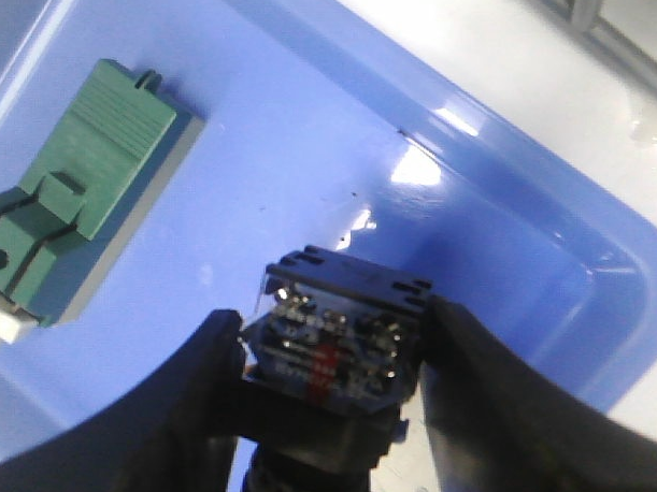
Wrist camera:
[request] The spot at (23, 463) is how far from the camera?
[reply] 65 mm.
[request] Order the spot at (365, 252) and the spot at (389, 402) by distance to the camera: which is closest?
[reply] The spot at (389, 402).
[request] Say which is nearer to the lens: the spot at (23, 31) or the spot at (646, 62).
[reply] The spot at (646, 62).
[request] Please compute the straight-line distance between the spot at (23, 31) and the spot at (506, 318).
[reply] 250 mm.
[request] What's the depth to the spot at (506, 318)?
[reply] 226 mm.
